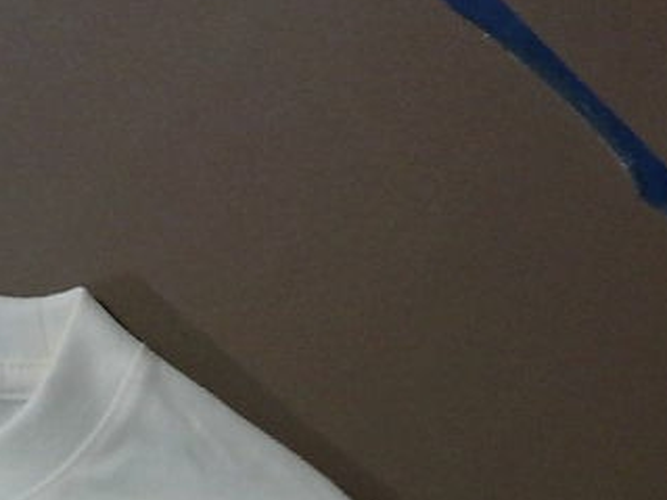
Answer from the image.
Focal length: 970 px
Checking: how far is the spot at (665, 122) from my camera right now? (in m)
0.242 m.

What distance separates the spot at (538, 141) from the spot at (624, 254)? (in m)
0.035 m.

Distance from the spot at (481, 385) to the spot at (665, 122)? (in m)
0.080 m.

Work out how far the spot at (419, 308) is from the camera's viewpoint. (in m)
0.256 m.

Give me the range from the camera to the spot at (99, 233). (in m)
0.259 m.

What distance is the spot at (538, 141) from the camera at? (in m)
0.245 m.

Using depth, how far is the spot at (99, 233) from the spot at (419, 308)? (in m)
0.088 m.

In this picture, how far from the camera is the spot at (481, 385)? (in m)
0.258 m.

